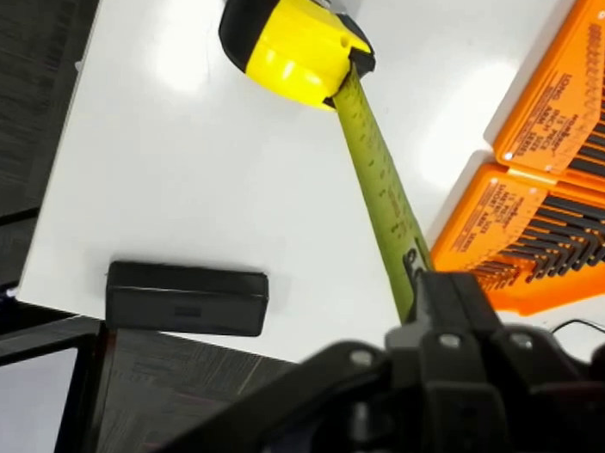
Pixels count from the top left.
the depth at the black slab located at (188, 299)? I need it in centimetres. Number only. 49
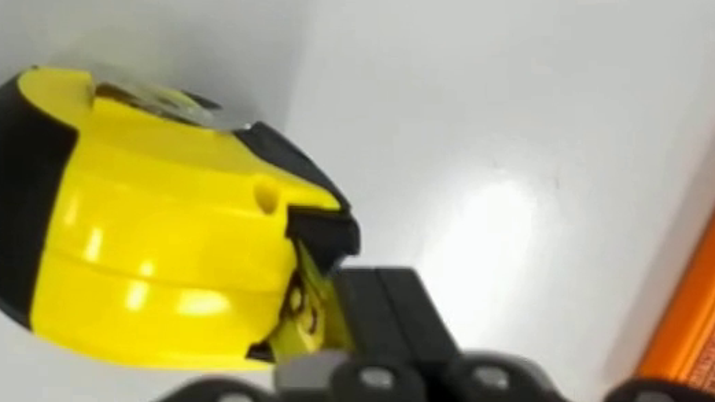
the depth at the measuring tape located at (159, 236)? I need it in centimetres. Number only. 19
